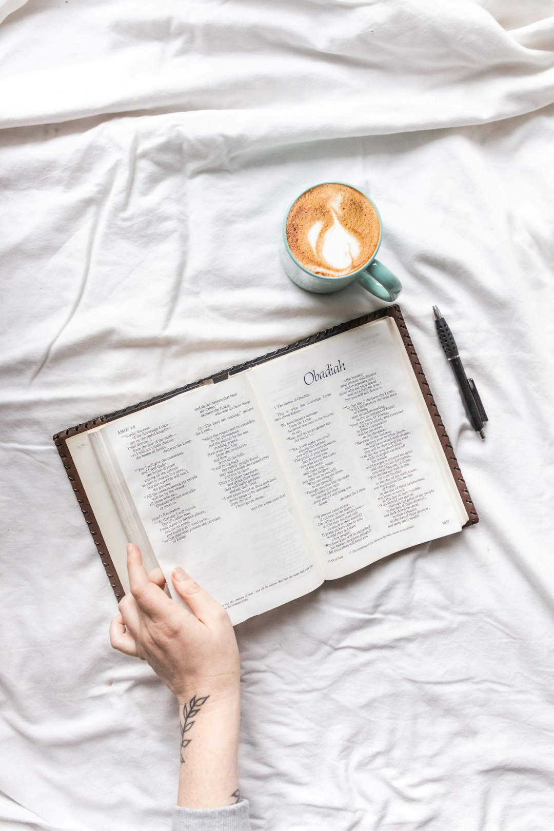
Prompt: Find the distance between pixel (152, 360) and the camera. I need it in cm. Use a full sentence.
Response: Pixel (152, 360) appears at a camera distance of 69.8 cm.

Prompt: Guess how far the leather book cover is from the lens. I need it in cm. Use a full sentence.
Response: The camera sees the leather book cover at a depth of 68.9 cm.

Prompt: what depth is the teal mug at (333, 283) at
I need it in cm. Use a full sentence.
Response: The teal mug at (333, 283) sits 66.7 cm from the camera.

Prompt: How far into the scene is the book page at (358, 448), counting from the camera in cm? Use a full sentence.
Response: The depth of the book page at (358, 448) is 70.6 cm.

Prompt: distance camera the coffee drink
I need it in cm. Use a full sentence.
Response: In this image, the depth of the coffee drink is roughly 65.5 cm.

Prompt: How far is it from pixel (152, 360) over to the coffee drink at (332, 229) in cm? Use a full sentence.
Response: The distance of pixel (152, 360) from the coffee drink at (332, 229) is about 20.9 cm.

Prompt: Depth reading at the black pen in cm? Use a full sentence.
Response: The depth of the black pen is 71.5 cm.

